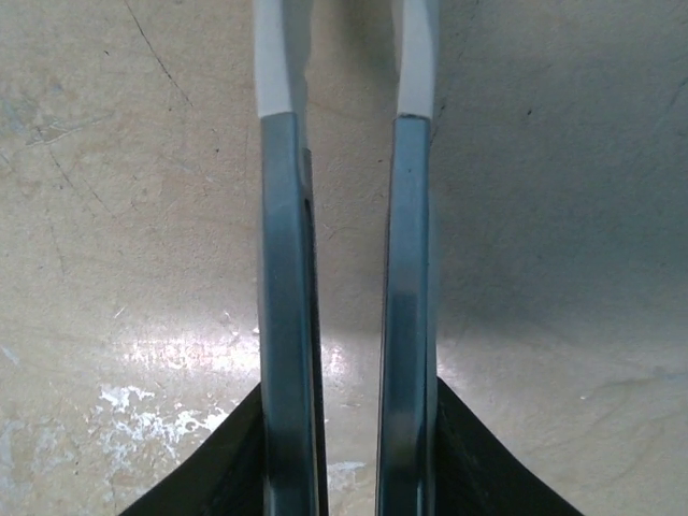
(1) Depth to the spot at [197, 159], please.
A: 5.4 inches
B: 19.2 inches
C: 10.2 inches
Solution: A
(2) Let me know the depth of the spot at [352, 270].
A: 3.2 inches
B: 5.4 inches
C: 1.9 inches
D: 9.3 inches
Solution: B
(3) Can you tell if the spot at [263, 491] is closer to the camera than the spot at [439, 87]?
A: No
B: Yes
Solution: B
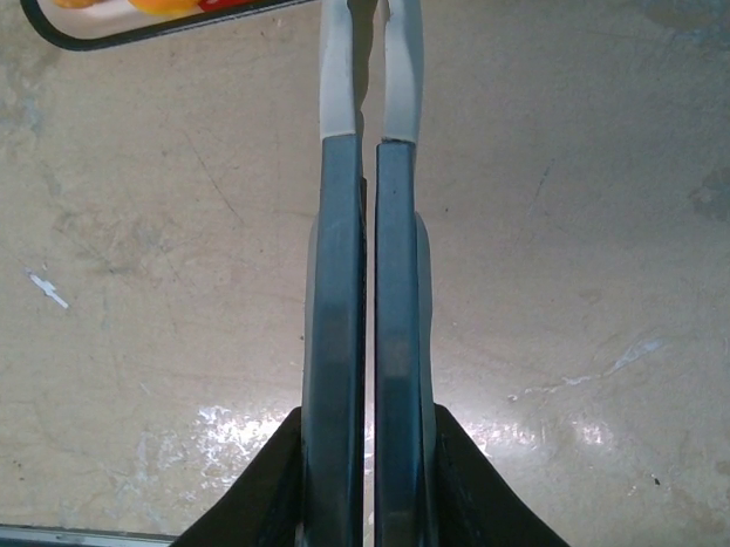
(4) Depth to the spot at [163, 344], please.
A: 10.2 inches
B: 6.3 inches
Solution: A
(5) Let me know the depth of the spot at [564, 373].
A: 8.3 inches
B: 4.5 inches
Solution: A
(6) Can you tell if the spot at [711, 246] is closer to the camera than the spot at [415, 341]?
A: No
B: Yes
Solution: A
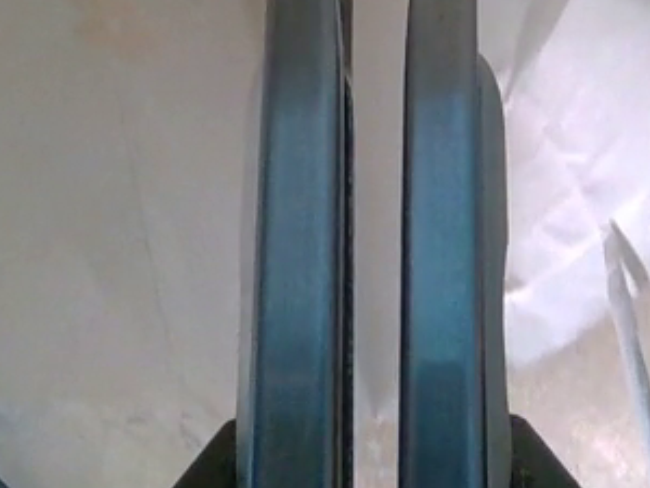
(7) Depth to the spot at [427, 335], please.
A: 10.8 inches
B: 5.6 inches
C: 2.9 inches
Solution: C
(8) Let me know the depth of the spot at [217, 406].
A: 8.6 inches
B: 5.4 inches
C: 3.4 inches
D: 13.7 inches
Solution: D
(9) Can you tell if the spot at [161, 467] is closer to the camera than the spot at [430, 113]?
A: Yes
B: No
Solution: B
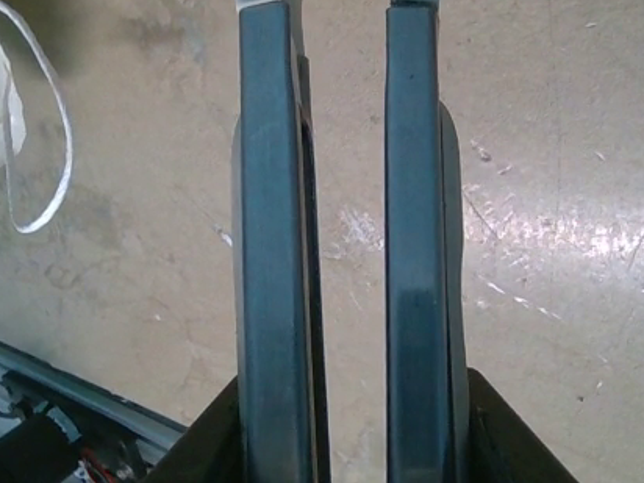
(10) Depth to the spot at [435, 258], please.
A: 3.0 inches
B: 6.0 inches
C: 24.8 inches
D: 12.2 inches
Solution: A
(11) Let me know the depth of the spot at [441, 296].
A: 6.5 inches
B: 14.2 inches
C: 1.3 inches
D: 3.0 inches
Solution: D
(12) Can you tell if the spot at [346, 188] is closer to the camera than the spot at [244, 239]?
A: No
B: Yes
Solution: A
